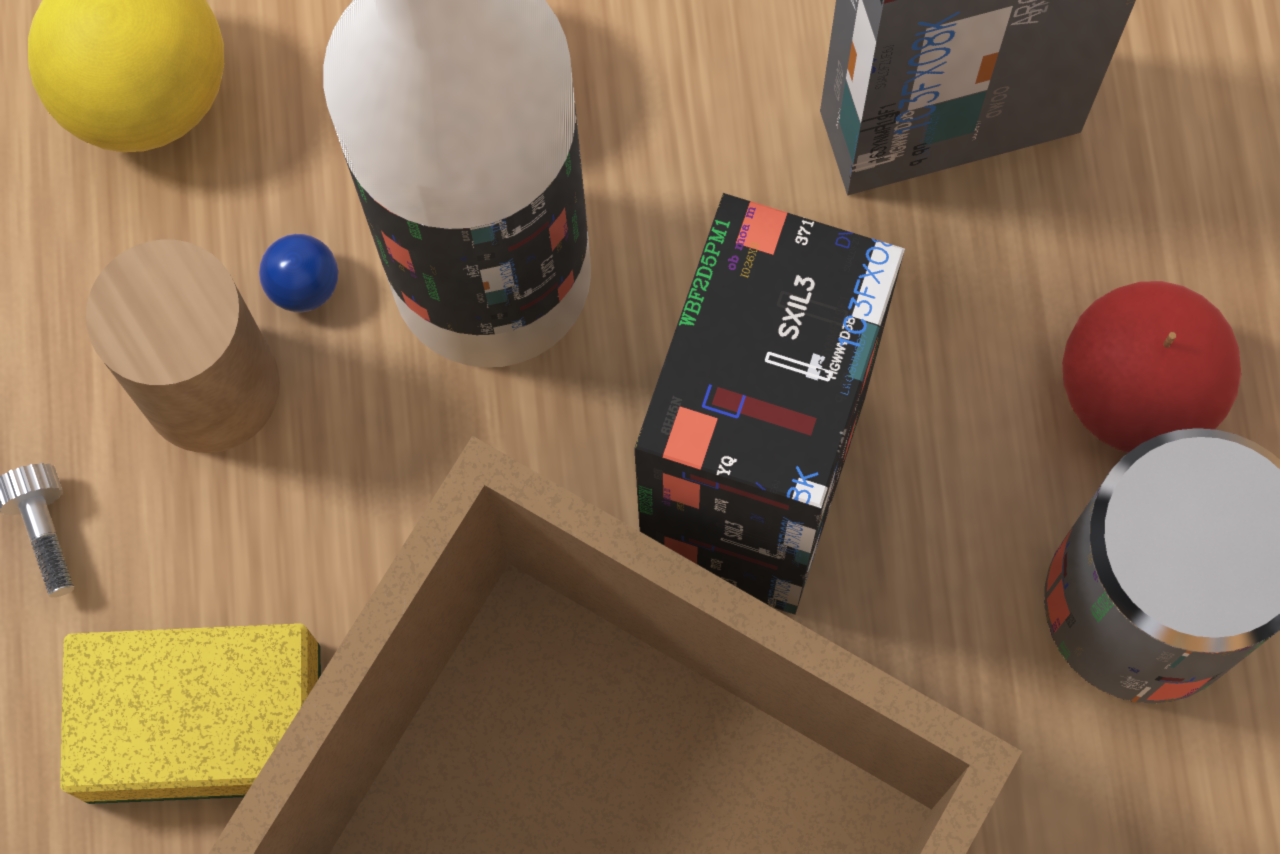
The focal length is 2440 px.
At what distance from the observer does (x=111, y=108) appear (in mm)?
885

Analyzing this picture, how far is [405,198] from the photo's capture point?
0.752 meters

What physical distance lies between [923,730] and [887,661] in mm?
127

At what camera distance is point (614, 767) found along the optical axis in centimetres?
87.1

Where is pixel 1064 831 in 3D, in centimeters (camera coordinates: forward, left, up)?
(86.6, -15.1, -14.4)

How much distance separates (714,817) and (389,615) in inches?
6.46

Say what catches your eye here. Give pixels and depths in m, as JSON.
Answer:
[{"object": "box", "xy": [762, 395], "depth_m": 0.738}, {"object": "bolt", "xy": [31, 504], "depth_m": 0.886}]

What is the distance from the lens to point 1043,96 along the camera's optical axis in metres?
0.887

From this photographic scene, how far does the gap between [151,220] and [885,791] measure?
351 mm

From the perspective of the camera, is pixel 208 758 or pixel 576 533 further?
pixel 208 758

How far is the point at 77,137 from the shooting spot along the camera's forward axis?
0.907 metres

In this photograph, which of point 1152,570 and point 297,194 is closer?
point 1152,570

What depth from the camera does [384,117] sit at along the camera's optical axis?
0.720m

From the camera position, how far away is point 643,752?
87.2cm

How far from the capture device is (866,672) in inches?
29.96

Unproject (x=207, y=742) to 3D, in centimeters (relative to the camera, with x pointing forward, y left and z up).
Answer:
(84.2, 14.9, -10.9)

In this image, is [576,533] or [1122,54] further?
[1122,54]

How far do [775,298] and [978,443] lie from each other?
185 millimetres
